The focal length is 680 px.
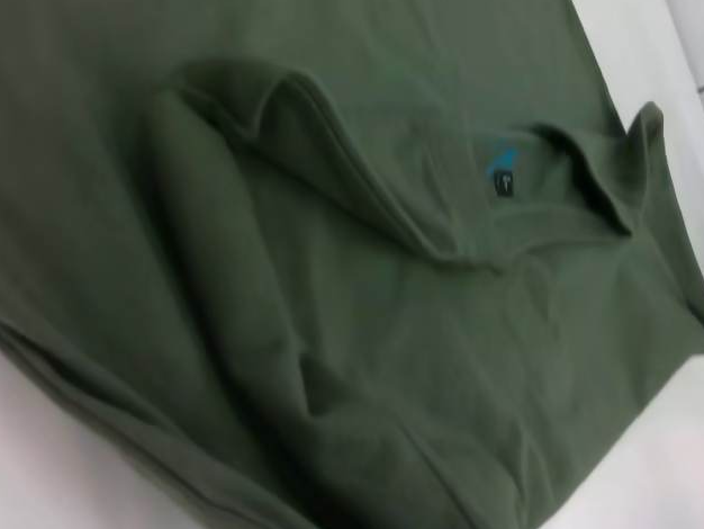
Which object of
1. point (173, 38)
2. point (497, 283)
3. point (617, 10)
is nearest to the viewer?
point (173, 38)

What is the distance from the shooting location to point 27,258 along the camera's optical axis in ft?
0.563

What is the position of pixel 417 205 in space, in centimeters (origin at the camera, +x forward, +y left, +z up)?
(29.9, -2.9, 2.6)

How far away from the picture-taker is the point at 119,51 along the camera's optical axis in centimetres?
20.7

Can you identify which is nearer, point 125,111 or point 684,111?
point 125,111

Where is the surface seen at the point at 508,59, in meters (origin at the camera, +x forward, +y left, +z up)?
(0.425, -0.096, 0.126)

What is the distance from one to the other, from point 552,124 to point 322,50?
0.661 feet

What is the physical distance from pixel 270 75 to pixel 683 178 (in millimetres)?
535

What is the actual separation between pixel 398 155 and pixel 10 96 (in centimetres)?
16.7

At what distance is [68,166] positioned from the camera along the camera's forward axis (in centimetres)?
18.5

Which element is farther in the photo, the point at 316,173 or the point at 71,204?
the point at 316,173

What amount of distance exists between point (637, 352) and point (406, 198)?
230mm

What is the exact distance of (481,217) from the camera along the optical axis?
342mm

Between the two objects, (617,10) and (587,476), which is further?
(617,10)

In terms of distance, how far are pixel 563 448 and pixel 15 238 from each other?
269 mm

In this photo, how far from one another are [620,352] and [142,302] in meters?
0.326

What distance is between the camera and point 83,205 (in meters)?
0.185

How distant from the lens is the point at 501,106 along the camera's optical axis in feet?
1.318

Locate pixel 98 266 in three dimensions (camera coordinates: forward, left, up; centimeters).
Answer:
(18.3, 6.8, 0.0)

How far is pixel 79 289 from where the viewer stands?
178 millimetres

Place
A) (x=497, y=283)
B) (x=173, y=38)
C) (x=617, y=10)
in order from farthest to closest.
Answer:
(x=617, y=10) > (x=497, y=283) > (x=173, y=38)

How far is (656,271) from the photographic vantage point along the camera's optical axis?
1.636ft

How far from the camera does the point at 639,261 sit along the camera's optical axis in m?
0.487
